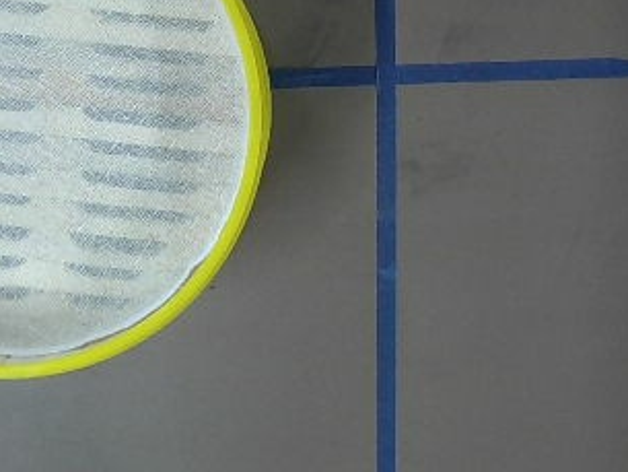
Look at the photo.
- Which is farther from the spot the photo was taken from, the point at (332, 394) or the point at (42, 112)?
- Looking at the point at (332, 394) and the point at (42, 112), the one further back is the point at (332, 394).
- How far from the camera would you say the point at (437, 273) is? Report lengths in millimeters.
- In camera coordinates, the point at (437, 273) has a depth of 509 mm.
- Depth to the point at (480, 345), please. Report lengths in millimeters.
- In this image, the depth of the point at (480, 345) is roughly 516 mm.
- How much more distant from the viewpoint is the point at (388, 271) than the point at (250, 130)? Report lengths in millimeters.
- Measured from the camera, the point at (388, 271) sits behind the point at (250, 130) by 122 mm.
